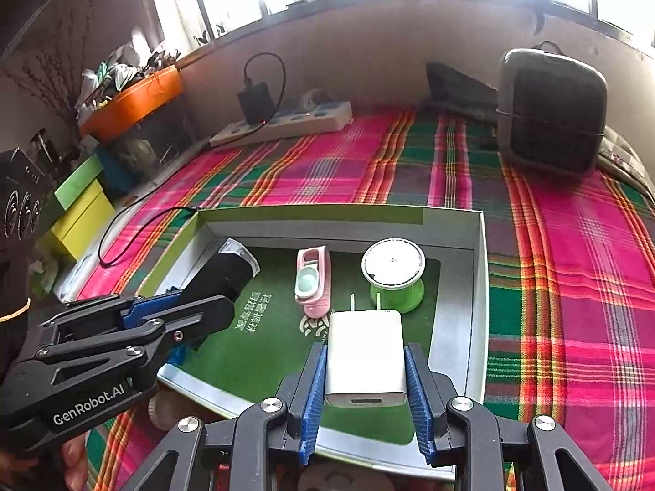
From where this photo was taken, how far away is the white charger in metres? 0.110
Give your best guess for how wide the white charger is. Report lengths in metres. 0.031
